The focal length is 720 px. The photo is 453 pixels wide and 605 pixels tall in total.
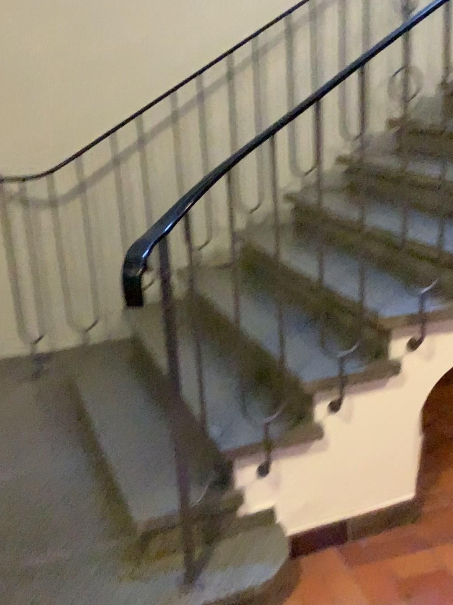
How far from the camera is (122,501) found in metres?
2.39

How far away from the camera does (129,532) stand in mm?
2345

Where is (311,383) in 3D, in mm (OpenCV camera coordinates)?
(272, 262, 2308)

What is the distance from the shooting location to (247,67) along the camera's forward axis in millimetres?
3773

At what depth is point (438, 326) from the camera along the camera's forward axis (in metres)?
2.44

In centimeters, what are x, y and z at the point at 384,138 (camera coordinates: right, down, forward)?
(88, -91, 394)

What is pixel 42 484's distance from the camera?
2707 millimetres

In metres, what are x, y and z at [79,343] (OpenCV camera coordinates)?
(-0.80, 0.22, 3.93)

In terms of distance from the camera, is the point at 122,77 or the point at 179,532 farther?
the point at 122,77

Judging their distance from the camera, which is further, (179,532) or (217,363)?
(217,363)

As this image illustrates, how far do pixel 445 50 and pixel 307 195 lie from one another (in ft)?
3.90

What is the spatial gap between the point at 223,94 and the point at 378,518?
7.54 ft

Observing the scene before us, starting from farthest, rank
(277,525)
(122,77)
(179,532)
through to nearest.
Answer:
(122,77) → (277,525) → (179,532)

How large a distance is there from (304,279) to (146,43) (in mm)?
1541

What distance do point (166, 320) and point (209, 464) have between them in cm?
50

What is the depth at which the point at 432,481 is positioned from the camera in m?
2.84

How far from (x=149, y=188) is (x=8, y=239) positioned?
773 mm

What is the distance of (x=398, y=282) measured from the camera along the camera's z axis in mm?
2464

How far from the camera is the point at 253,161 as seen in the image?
3919 millimetres

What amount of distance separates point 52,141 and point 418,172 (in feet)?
5.93

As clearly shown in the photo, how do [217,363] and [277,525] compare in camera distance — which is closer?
[277,525]

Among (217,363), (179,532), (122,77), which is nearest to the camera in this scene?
(179,532)

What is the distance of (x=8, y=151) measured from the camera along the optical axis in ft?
11.8
